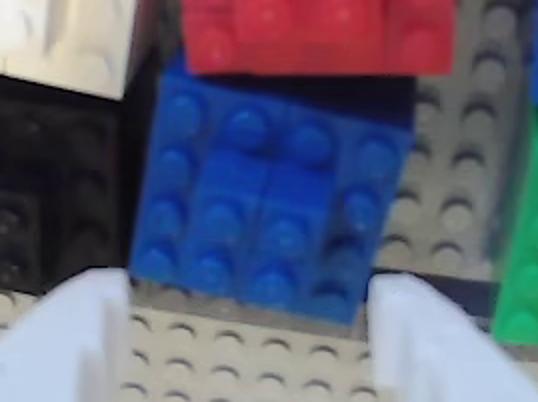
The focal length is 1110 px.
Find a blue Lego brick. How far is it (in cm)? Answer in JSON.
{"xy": [271, 173], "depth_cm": 13.5}
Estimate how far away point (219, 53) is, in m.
0.132
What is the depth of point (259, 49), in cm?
13.1
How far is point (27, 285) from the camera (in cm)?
14.4
